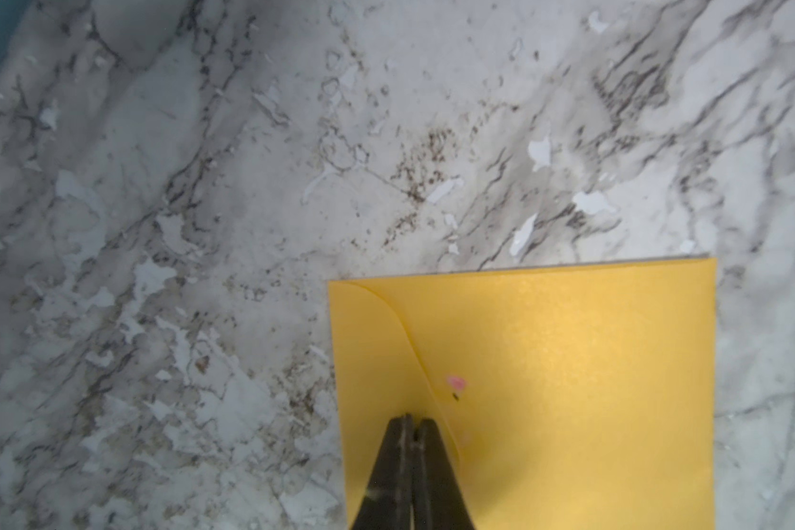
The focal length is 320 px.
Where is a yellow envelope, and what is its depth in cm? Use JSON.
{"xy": [564, 378], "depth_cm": 8.8}
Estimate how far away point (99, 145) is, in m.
0.092
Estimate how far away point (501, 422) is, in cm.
8.9
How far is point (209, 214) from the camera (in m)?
0.092
